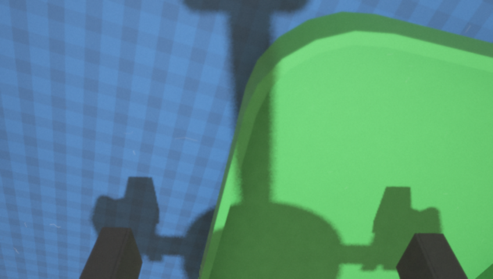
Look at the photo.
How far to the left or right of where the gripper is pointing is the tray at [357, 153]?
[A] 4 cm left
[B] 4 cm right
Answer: [B]
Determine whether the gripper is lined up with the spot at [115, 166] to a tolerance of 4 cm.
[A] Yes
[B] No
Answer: [B]
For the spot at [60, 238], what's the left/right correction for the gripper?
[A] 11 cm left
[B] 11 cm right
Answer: [A]
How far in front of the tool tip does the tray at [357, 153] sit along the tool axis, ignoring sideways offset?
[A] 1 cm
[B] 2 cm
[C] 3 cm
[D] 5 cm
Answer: [C]
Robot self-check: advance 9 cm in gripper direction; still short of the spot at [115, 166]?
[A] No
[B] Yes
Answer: [A]
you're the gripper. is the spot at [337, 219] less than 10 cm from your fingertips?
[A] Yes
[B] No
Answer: [A]
